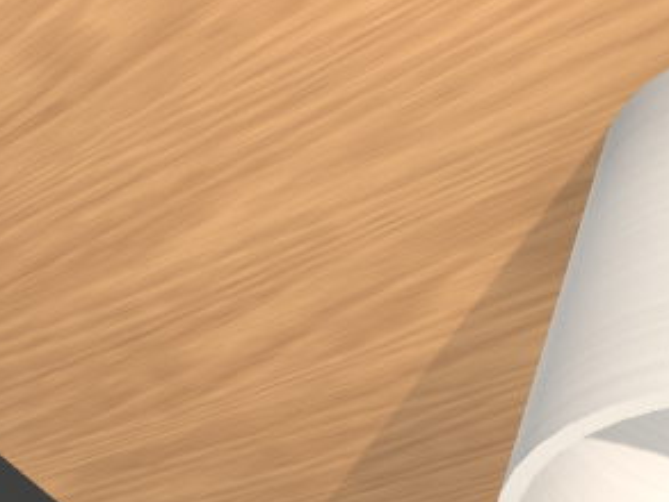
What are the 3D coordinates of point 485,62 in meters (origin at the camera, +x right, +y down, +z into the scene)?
(0.028, -0.036, 0.242)

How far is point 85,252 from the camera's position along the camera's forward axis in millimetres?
301

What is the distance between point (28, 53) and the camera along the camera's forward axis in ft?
0.860

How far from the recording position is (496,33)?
0.237m

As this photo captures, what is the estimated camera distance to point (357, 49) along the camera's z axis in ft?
0.806

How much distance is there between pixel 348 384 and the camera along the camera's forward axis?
0.315m

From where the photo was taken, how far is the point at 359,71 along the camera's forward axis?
0.818 feet

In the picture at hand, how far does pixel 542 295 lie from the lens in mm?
281

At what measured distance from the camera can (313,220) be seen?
27.9 cm

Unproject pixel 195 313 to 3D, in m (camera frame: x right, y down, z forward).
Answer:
(-0.034, 0.015, 0.308)

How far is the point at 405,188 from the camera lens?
26.7 centimetres

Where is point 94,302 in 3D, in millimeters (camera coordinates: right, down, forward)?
(-60, 13, 313)
